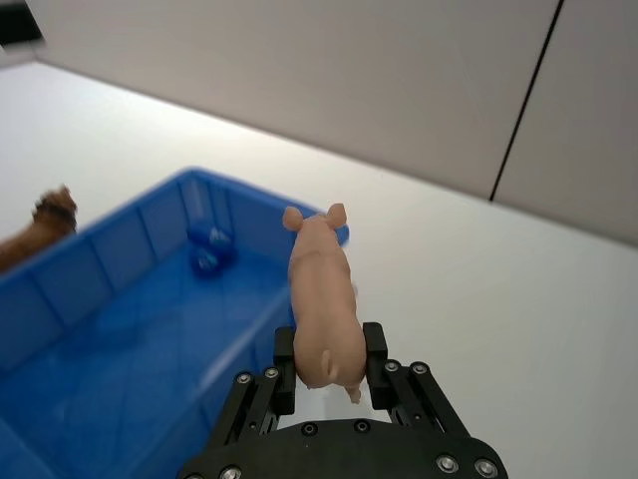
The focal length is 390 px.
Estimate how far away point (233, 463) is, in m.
0.103
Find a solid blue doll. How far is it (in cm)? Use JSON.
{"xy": [211, 252], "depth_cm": 35.4}
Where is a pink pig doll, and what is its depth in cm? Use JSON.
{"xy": [324, 300], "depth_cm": 16.6}
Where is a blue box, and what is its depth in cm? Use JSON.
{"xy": [111, 261], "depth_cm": 32.8}
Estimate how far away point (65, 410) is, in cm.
26.6
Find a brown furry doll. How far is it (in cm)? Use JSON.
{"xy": [40, 225], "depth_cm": 34.2}
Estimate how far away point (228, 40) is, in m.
0.556
